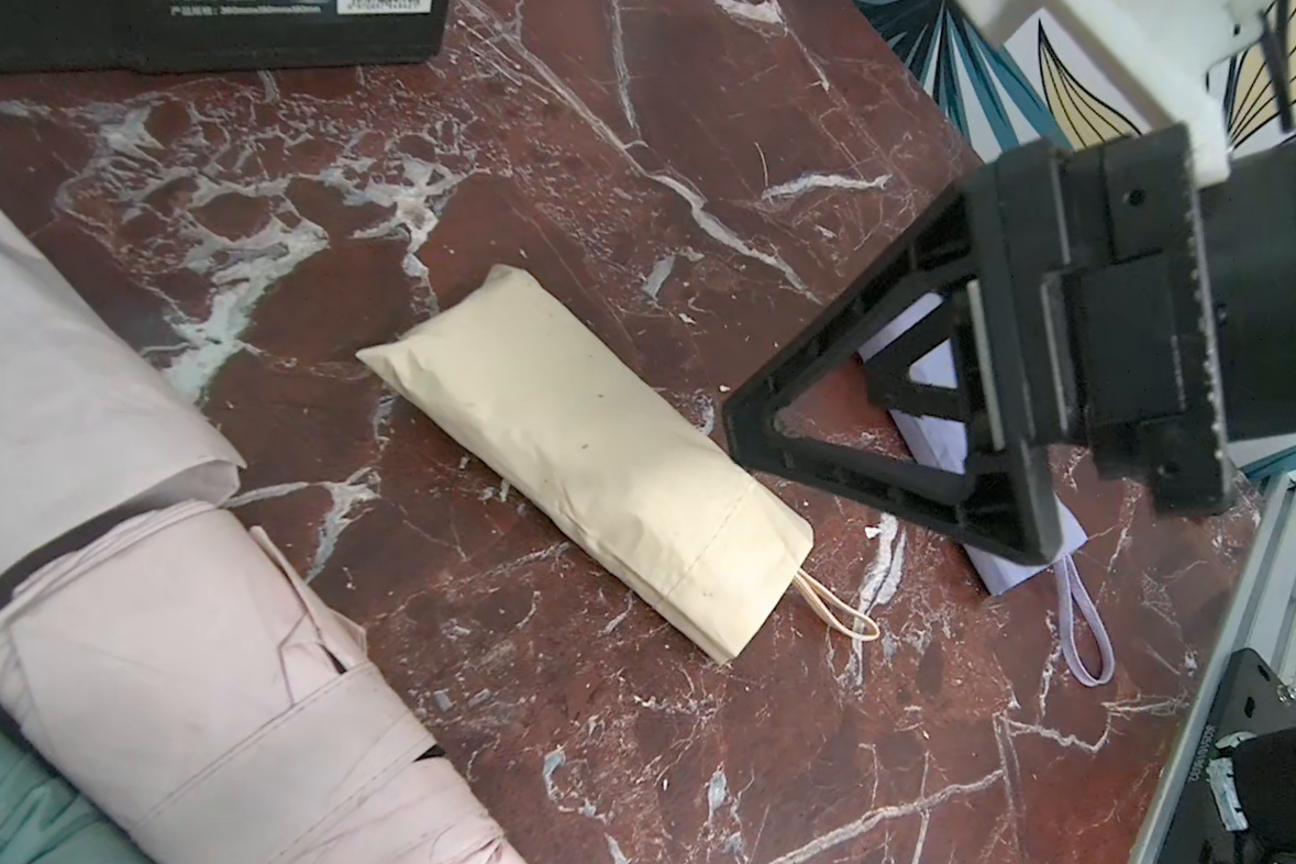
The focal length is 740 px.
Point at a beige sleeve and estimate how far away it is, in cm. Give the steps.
Pixel: (590, 449)
Edges: (441, 314), (772, 610)
Apparent size = √((772 - 441)² + (610 - 314)²) = 444 px
Actual size ≈ 15.8 cm
Depth = focal length × actual size / apparent size = 740 × 15.8 / 444 = 26.3 cm
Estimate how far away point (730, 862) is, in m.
0.28
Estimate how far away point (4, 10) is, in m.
0.25
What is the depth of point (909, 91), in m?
0.59
